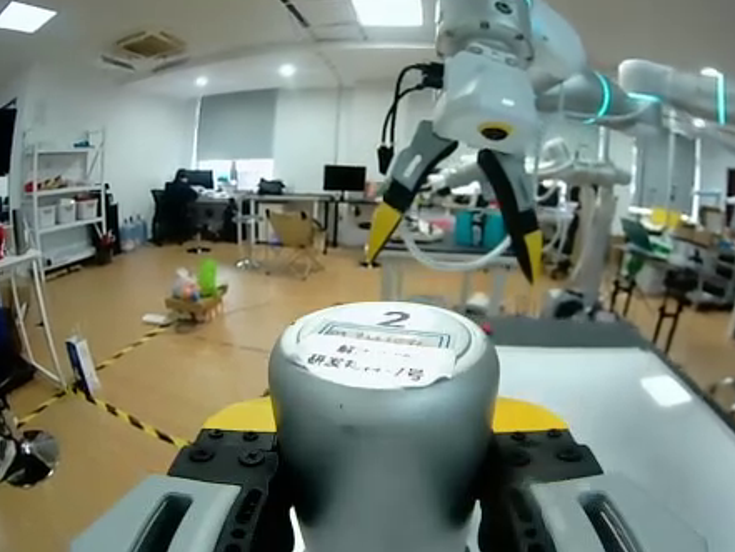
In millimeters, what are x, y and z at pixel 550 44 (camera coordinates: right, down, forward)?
(201, -256, 291)

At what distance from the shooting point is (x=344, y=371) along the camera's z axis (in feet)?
0.214

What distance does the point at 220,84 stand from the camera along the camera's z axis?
172.09 inches

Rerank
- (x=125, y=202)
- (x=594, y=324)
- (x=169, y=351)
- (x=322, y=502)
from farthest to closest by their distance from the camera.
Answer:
(x=125, y=202), (x=169, y=351), (x=594, y=324), (x=322, y=502)

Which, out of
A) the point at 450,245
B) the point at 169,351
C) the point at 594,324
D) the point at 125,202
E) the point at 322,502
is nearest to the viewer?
the point at 322,502

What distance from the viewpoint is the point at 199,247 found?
4704 millimetres

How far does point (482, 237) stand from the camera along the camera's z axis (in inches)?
59.72

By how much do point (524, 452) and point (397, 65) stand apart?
469.1cm

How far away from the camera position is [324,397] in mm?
62

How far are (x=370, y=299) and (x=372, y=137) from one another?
2.838 metres

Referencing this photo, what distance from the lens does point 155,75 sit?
3553mm

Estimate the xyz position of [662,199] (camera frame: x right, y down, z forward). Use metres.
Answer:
(3.834, -0.924, 3.334)

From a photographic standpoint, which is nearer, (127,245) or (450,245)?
(450,245)

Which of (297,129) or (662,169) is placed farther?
(297,129)

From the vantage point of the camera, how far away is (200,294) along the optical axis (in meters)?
2.404

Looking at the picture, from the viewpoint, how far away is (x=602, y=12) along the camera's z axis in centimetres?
180.0

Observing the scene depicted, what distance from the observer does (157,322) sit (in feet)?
7.526

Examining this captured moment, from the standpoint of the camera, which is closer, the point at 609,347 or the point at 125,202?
the point at 609,347

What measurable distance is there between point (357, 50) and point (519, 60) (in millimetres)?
3994

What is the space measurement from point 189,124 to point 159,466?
565.0 cm

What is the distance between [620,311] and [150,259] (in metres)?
5.087

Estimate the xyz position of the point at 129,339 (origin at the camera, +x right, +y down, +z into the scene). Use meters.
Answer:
(-1.632, 0.462, 1.992)

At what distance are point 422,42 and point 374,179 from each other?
7.042ft
